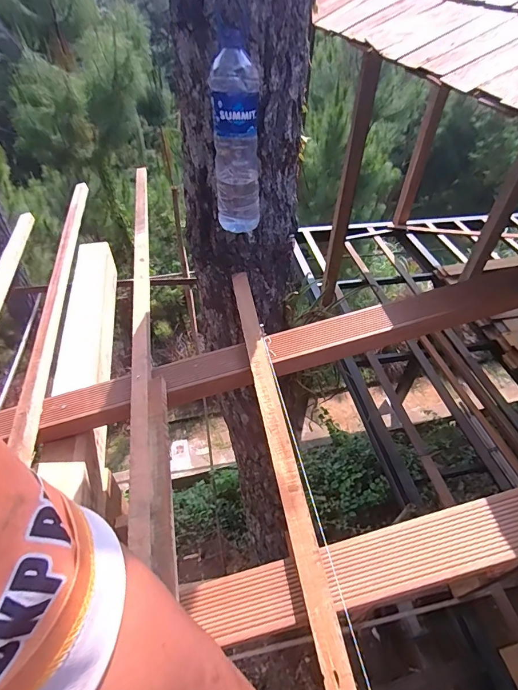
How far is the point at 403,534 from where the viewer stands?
46.9 cm

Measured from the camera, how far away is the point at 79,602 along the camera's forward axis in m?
0.171

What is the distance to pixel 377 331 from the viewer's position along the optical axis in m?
0.689

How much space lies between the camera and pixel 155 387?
0.672 metres

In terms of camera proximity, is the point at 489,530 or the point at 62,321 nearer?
the point at 489,530

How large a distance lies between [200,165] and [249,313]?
340 mm

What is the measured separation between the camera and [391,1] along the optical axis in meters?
1.036

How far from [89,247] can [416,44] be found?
1.004 m

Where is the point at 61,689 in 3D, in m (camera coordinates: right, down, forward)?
(-0.083, 0.145, 0.164)

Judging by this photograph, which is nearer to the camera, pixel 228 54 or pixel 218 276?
pixel 228 54

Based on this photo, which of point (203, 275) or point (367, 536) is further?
point (203, 275)

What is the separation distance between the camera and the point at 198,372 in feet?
2.309

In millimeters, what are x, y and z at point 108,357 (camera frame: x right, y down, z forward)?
(-388, 33, 1001)

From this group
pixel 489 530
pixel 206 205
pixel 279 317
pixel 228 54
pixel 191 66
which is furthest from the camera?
pixel 279 317

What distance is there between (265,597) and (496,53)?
3.006 ft

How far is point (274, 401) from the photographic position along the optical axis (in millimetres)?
604

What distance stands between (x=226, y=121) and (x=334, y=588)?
0.702 metres

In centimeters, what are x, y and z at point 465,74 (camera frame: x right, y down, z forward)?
(35.9, -47.0, 63.9)

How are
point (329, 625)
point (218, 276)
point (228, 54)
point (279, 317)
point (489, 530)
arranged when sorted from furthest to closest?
point (279, 317) > point (218, 276) > point (228, 54) > point (489, 530) > point (329, 625)

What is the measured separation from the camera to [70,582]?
0.170 m

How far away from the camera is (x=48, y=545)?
17.2cm

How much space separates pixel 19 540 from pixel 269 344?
0.566 metres

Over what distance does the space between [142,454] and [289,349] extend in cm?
30.3
